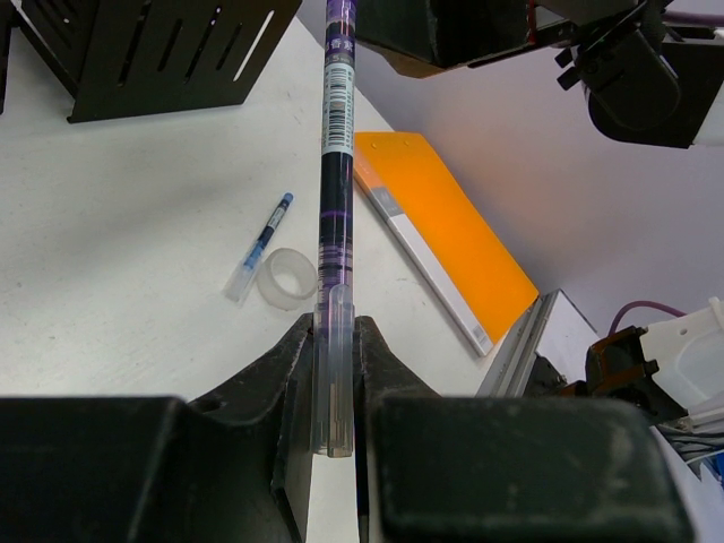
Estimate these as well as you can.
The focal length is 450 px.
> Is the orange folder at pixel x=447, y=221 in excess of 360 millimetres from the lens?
Yep
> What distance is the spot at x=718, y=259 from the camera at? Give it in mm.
Roughly 601 millimetres
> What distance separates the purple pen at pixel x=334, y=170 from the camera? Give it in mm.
Roughly 127 millimetres
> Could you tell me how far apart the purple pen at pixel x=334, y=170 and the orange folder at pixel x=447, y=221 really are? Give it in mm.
Roughly 503 millimetres
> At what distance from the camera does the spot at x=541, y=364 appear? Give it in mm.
Roughly 563 millimetres
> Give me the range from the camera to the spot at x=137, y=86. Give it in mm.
Roughly 353 millimetres
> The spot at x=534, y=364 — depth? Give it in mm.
Roughly 557 millimetres
